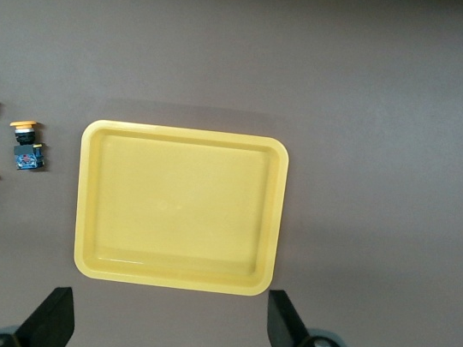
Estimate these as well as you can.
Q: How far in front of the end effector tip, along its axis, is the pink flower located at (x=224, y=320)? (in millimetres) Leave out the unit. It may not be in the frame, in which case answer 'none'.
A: none
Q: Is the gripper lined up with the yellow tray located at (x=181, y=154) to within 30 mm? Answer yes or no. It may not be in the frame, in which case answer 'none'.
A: No
